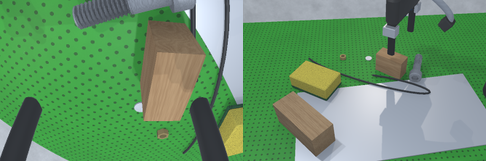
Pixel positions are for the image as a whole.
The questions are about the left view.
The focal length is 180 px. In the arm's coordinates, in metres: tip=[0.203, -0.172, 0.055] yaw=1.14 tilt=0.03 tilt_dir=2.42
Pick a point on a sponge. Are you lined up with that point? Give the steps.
Sponge: pixel (242, 125)
Where the gripper would land: (116, 52)
Offset right in the image ≈ 0.159 m
Offset up in the image ≈ -0.088 m
Image right, in the arm's axes = (cos(yaw), sin(yaw)) = (cos(1.14), sin(1.14)) = (0.418, 0.909)
Image up, in the arm's axes = (-sin(yaw), cos(yaw)) = (-0.909, 0.418)
Move = offset right × image right + offset up × image up = 0.159 × (0.418, 0.909) + (-0.088) × (-0.909, 0.418) = (0.146, 0.108) m
New position = tip + move = (0.203, -0.172) + (0.146, 0.108) = (0.349, -0.064) m
Length of the move = √(0.146² + 0.108²) = 0.182 m
Lined up (within 0.02 m)? 0.182 ≥ 0.02, so no
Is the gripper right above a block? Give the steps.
Block: pixel (169, 70)
Where the gripper would land: (116, 52)
Offset right in the image ≈ 0.038 m
Offset up in the image ≈ 0.018 m (as if seen from straight overhead; perspective puts the point's pixel below the landing spot)
Image right, in the arm's axes = (cos(yaw), sin(yaw)) = (cos(1.14), sin(1.14)) = (0.418, 0.909)
Image up, in the arm's axes = (-sin(yaw), cos(yaw)) = (-0.909, 0.418)
Move = offset right × image right + offset up × image up = 0.038 × (0.418, 0.909) + 0.018 × (-0.909, 0.418) = (0.000, 0.042) m
New position = tip + move = (0.203, -0.172) + (0.000, 0.042) = (0.203, -0.130) m
Length of the move = √(0.000² + 0.042²) = 0.042 m
Lined up (within 0.02 m)? 0.042 ≥ 0.02, so no
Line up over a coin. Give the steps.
Coin: pixel (138, 107)
Where the gripper would land: (116, 52)
Offset right in the image ≈ 0.023 m
Offset up in the image ≈ -0.080 m
Image right, in the arm's axes = (cos(yaw), sin(yaw)) = (cos(1.14), sin(1.14)) = (0.418, 0.909)
Image up, in the arm's axes = (-sin(yaw), cos(yaw)) = (-0.909, 0.418)
Move = offset right × image right + offset up × image up = 0.023 × (0.418, 0.909) + (-0.080) × (-0.909, 0.418) = (0.082, -0.013) m
New position = tip + move = (0.203, -0.172) + (0.082, -0.013) = (0.285, -0.185) m
Length of the move = √(0.082² + (-0.013)²) = 0.083 m
Lined up before moving (within 0.02 m)? 0.083 ≥ 0.02, so no
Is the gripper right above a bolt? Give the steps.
Bolt: pixel (140, 0)
Where the gripper would land: (116, 52)
Offset right in the image ≈ 0.019 m
Offset up in the image ≈ 0.059 m
Image right, in the arm's axes = (cos(yaw), sin(yaw)) = (cos(1.14), sin(1.14)) = (0.418, 0.909)
Image up, in the arm's axes = (-sin(yaw), cos(yaw)) = (-0.909, 0.418)
Move = offset right × image right + offset up × image up = 0.019 × (0.418, 0.909) + 0.059 × (-0.909, 0.418) = (-0.046, 0.042) m
New position = tip + move = (0.203, -0.172) + (-0.046, 0.042) = (0.157, -0.130) m
Length of the move = √((-0.046)² + 0.042²) = 0.062 m
Lined up (within 0.02 m)? 0.062 ≥ 0.02, so no
